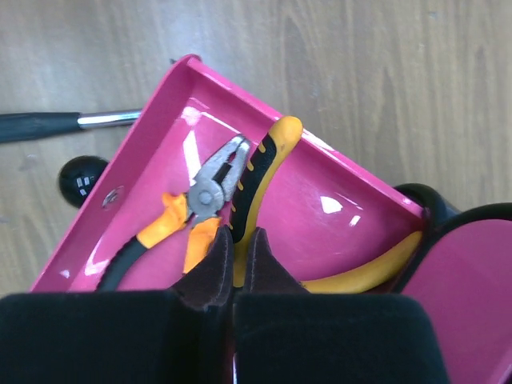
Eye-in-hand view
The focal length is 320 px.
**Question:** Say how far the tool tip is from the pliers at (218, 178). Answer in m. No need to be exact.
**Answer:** 0.04

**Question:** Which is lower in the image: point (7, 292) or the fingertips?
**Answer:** point (7, 292)

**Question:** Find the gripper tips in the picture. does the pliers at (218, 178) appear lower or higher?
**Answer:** higher

